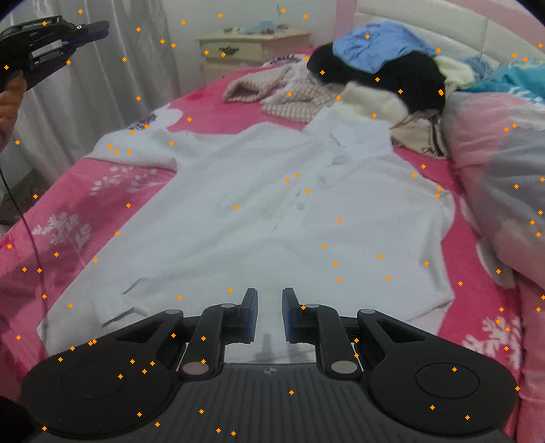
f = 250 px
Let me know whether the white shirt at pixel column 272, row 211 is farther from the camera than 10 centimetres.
yes
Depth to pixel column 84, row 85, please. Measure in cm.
Maybe 85.3 centimetres.
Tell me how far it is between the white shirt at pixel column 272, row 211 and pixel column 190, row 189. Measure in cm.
Best guess: 13.3 centimetres.
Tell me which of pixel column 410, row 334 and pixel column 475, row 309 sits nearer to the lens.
Pixel column 410, row 334 is closer.
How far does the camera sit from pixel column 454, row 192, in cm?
Approximately 35.2 centimetres.
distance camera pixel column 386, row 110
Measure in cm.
Looks like 43.1 centimetres.
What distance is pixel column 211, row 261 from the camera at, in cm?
29.1 centimetres.
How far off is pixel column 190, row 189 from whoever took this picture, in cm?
Roughly 36.8 centimetres.
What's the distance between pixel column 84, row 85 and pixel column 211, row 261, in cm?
129.1 centimetres
